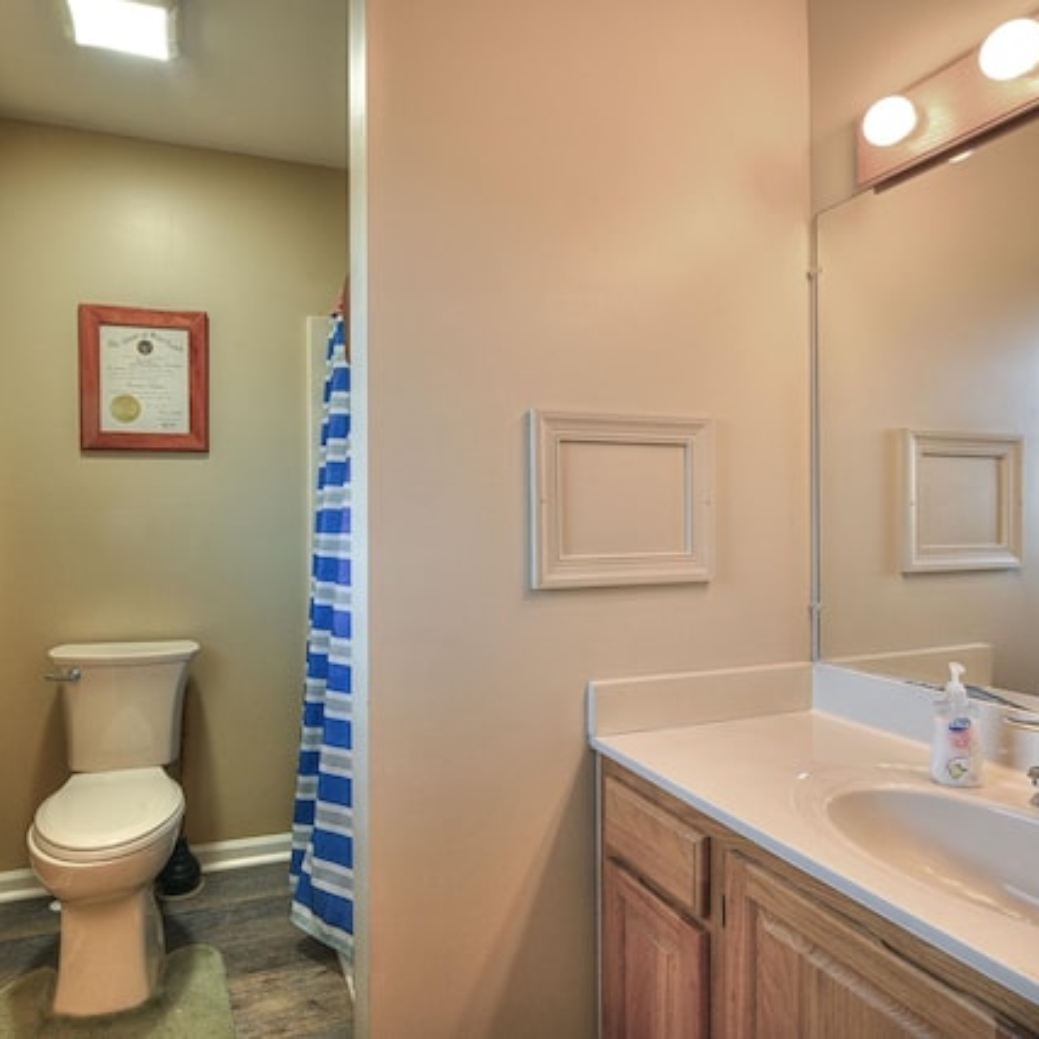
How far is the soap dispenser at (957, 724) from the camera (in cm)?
109.7
